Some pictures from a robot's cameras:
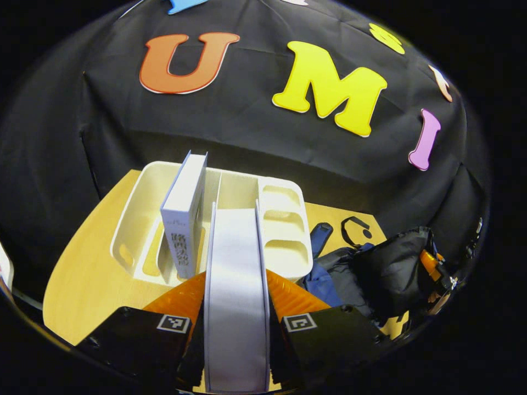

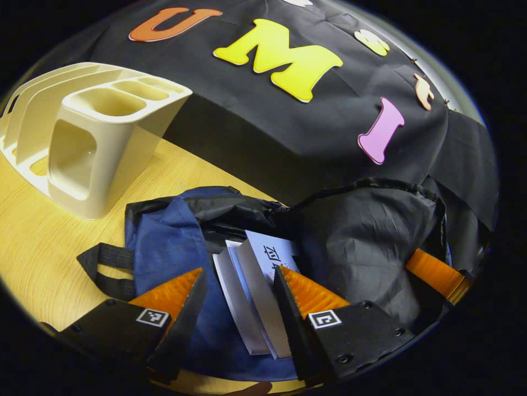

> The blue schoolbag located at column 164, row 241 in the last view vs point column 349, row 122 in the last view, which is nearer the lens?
the blue schoolbag located at column 164, row 241 in the last view
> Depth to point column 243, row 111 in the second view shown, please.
about 0.428 meters
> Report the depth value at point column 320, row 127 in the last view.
about 0.466 meters
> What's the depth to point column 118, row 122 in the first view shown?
about 0.384 meters
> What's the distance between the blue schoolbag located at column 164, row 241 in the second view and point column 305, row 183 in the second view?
about 0.485 meters
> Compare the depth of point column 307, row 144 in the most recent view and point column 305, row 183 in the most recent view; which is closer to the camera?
point column 307, row 144 in the most recent view
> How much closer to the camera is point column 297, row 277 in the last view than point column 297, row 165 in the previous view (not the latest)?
0.434 meters
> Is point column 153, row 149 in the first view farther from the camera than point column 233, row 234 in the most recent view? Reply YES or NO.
YES
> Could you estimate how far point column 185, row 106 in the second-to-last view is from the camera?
about 0.414 meters
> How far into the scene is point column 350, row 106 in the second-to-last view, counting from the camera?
about 0.428 meters
